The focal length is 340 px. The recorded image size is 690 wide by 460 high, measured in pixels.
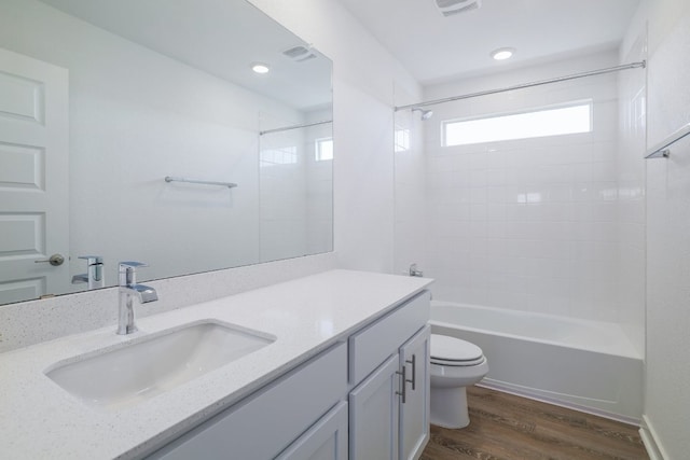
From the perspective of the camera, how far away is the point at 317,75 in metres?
1.82

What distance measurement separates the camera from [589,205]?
106 inches

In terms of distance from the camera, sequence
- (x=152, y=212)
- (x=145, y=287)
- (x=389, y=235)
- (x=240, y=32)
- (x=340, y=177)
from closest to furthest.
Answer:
(x=145, y=287) < (x=152, y=212) < (x=240, y=32) < (x=340, y=177) < (x=389, y=235)

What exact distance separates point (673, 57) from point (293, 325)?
1.98 metres

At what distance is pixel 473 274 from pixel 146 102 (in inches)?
114

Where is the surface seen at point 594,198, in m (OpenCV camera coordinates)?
(1.97, -0.25, 2.67)

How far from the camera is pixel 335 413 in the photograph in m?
0.93

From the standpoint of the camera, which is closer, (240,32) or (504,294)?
(240,32)

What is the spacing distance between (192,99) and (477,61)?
8.02ft

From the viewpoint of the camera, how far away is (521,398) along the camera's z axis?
2240mm

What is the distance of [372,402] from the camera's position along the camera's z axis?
114 centimetres

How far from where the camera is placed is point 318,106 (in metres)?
1.84

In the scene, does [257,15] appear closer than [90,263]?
No

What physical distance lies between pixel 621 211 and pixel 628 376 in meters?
1.17

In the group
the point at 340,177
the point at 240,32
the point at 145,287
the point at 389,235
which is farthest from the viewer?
the point at 389,235

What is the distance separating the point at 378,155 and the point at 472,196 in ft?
3.88

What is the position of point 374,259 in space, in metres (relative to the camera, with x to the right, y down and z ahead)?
(0.21, 0.21, 2.39)

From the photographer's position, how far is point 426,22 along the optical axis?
2211mm

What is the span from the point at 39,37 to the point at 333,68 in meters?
1.36

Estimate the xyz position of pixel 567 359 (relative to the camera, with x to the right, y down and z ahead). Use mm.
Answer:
(1398, 813, 2133)

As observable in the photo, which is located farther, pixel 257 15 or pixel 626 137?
pixel 626 137

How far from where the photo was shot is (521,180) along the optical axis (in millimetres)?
2943

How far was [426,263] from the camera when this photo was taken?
132 inches
